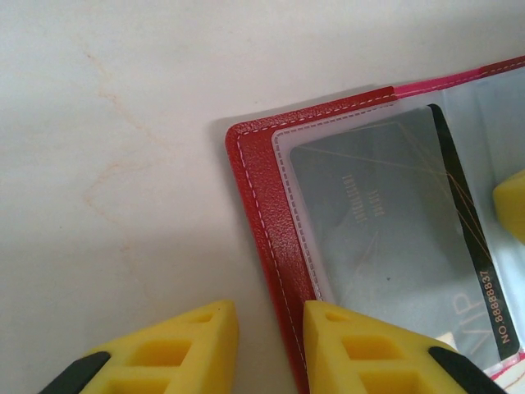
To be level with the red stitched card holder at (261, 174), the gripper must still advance 1.7 cm.
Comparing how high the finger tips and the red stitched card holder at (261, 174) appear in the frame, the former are lower.
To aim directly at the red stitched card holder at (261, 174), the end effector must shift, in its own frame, up.
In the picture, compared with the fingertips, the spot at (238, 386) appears lower.
